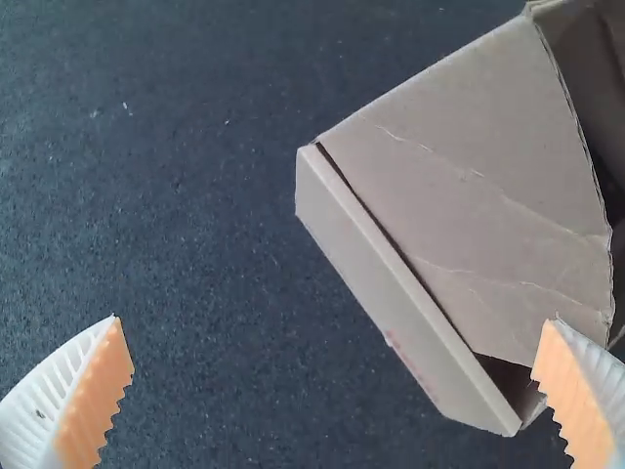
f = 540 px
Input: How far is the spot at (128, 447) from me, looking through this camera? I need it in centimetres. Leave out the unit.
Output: 23.0
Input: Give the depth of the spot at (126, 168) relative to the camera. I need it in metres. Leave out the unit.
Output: 0.264
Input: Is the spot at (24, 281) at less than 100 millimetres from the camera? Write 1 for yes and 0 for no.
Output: 0
